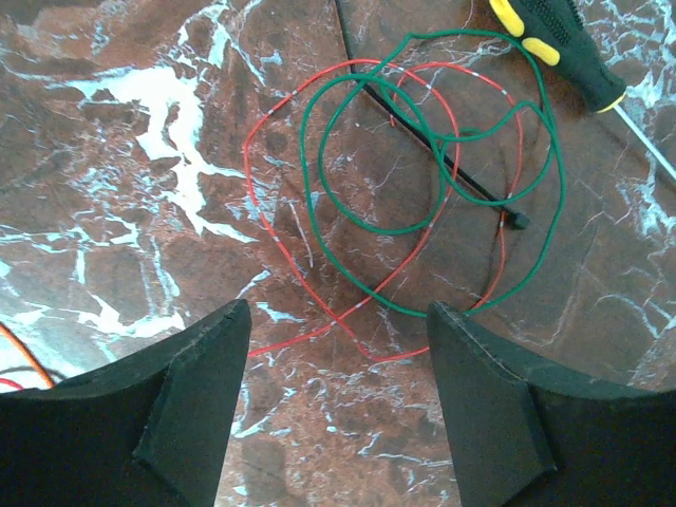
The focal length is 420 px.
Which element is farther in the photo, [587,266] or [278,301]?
[587,266]

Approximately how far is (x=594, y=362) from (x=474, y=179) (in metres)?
0.115

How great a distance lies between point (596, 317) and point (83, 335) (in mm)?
242

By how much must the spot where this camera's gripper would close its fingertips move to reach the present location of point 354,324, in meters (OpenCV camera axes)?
(0.012, 0.013, 0.042)

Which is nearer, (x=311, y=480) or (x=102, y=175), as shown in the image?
(x=102, y=175)

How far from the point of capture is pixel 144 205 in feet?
0.569

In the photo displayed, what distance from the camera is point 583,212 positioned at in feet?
0.676

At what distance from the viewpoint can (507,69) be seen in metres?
0.195

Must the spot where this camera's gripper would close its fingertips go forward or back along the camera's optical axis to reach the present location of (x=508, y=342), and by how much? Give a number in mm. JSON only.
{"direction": "back", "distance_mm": 50}

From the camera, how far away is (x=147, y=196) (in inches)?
6.83

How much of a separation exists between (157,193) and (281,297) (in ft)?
0.224

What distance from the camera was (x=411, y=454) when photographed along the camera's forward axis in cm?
19.9

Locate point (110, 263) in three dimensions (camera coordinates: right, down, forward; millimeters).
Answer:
(-97, 3, 173)

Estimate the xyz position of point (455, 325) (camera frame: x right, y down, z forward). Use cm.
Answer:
(3.1, 1.9, 11.1)

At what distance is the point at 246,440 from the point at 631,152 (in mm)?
235

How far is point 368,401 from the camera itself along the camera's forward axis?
0.194 m

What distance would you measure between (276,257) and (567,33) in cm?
15.9

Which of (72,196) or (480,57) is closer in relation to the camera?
(72,196)

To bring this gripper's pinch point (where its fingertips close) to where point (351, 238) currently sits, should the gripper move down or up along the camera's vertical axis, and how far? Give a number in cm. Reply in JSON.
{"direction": "up", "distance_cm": 2.6}

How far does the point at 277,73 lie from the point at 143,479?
16.0 cm

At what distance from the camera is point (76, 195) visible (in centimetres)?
16.9

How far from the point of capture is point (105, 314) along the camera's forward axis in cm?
17.3

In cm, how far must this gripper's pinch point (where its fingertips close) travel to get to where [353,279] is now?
4.2

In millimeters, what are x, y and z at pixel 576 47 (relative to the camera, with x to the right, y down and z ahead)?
(103, -92, 179)

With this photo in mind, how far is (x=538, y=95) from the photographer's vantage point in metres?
0.198
